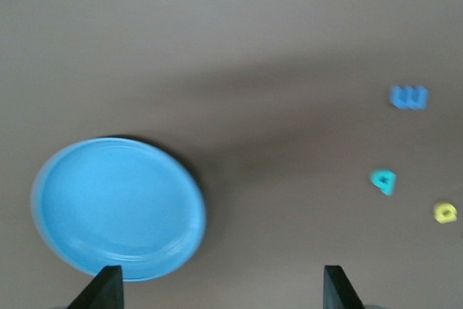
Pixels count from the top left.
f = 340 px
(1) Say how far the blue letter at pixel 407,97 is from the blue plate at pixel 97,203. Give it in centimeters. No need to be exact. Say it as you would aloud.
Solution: Thirty-nine centimetres
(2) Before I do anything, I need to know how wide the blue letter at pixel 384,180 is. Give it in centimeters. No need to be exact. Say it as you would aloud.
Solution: Three centimetres
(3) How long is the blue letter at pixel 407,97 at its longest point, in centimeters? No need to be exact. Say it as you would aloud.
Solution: Four centimetres
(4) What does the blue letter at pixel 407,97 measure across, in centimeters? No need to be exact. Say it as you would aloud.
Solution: Three centimetres
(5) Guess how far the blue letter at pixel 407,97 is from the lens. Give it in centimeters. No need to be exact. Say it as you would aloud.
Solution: Thirty-nine centimetres
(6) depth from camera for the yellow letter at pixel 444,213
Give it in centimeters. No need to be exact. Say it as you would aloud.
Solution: Forty-five centimetres
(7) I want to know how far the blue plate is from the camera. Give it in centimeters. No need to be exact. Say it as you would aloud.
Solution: Forty-two centimetres
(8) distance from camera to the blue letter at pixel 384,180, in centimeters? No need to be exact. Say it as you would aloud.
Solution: Forty-three centimetres
